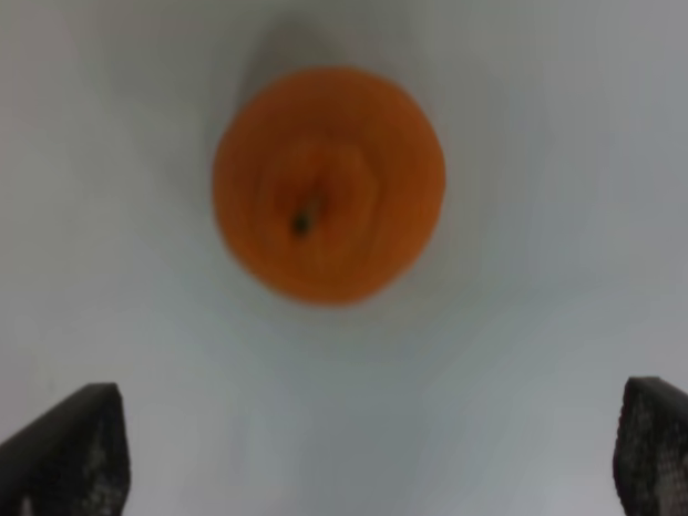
* **the surface at <371, 48> depth value:** 31.3 cm
* **the surface at <110, 161> depth estimate:** 31.2 cm
* **dist the surface at <532, 16> to the surface at <371, 48>:** 7.5 cm
* **range to the surface at <635, 208>:** 30.4 cm
* **Distance (the surface at <635, 208>, the surface at <303, 358>):** 16.3 cm
* **the surface at <54, 198> z-depth:** 31.1 cm
